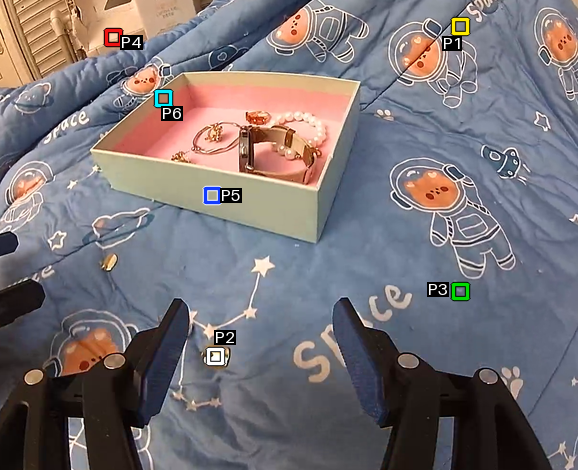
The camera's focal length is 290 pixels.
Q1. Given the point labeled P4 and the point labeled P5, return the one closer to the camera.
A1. Depth-wise, of the point labeled P4 and the point labeled P5, the nearer is the point labeled P5.

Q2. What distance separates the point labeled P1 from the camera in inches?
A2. Seen from the camera, the point labeled P1 lies at a depth of 8.5 inches.

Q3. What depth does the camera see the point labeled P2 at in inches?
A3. Seen from the camera, the point labeled P2 lies at a depth of 5.8 inches.

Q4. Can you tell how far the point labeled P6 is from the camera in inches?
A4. The distance between the lens and the point labeled P6 is 10.6 inches.

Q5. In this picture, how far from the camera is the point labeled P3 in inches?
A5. The point labeled P3 appears at a camera distance of 6.2 inches.

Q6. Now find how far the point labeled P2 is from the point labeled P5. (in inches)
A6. Going straight from the point labeled P5 to the point labeled P2 covers 4.0 inches.

